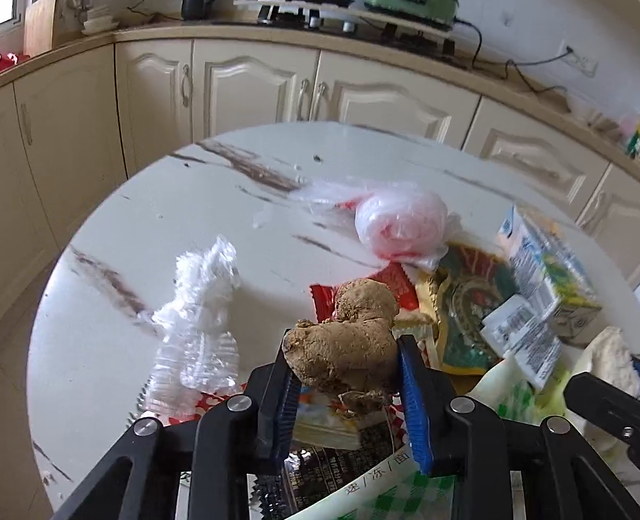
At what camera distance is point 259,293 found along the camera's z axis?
0.807ft

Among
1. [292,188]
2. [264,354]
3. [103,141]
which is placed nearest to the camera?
[264,354]

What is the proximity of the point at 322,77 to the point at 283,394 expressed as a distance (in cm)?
80.0

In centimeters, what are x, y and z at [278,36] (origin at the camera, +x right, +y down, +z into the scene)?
(-11.5, -55.3, 68.3)

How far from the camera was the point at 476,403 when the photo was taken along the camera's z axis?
0.071 m

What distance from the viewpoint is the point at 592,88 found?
84.2 cm

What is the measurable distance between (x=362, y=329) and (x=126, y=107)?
1.256 meters

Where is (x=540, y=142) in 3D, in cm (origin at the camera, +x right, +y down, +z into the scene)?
(52.4, -28.6, 63.0)

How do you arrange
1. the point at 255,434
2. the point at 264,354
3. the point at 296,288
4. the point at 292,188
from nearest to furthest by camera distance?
the point at 255,434 → the point at 264,354 → the point at 296,288 → the point at 292,188

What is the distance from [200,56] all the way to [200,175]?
67.2 centimetres

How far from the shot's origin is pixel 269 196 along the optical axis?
1.105 feet

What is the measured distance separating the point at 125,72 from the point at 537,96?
1484 mm

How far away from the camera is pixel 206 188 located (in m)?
0.333

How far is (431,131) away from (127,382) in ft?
2.539

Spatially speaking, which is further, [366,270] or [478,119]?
[478,119]

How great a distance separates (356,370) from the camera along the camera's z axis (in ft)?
0.318

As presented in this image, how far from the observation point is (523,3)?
76.9 centimetres

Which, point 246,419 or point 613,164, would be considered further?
point 613,164

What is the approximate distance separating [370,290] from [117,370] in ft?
0.582

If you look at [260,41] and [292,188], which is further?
[260,41]

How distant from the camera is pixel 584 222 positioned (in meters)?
0.698

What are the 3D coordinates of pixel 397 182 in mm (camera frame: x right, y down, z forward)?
(93, -95, 391)

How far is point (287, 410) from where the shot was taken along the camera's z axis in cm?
8.1
